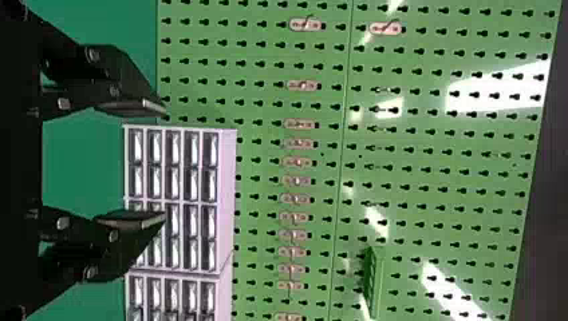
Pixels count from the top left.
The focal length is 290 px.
distance camera the spot at pixel column 441, row 55
Give it in centimeters. Digits only.
Answer:
72
camera to the spot at pixel column 160, row 276 distance pls
Give it in centimeters. Digits only.
Answer:
65
Give me the range from the camera to the spot at pixel column 419, row 252. Give it in centimeters. Digits only.
Answer:
78
distance camera the spot at pixel column 245, row 256
Give it in centimeters. Digits only.
Answer:
80
Give an estimate of the distance between the spot at pixel column 419, row 252 and the spot at pixel column 245, row 256. Give it in centimeters. Digits only.
Answer:
47
What depth would a depth sensor at the camera report for the spot at pixel column 283, row 253 (centimeters)? Digits only.
Answer:
80
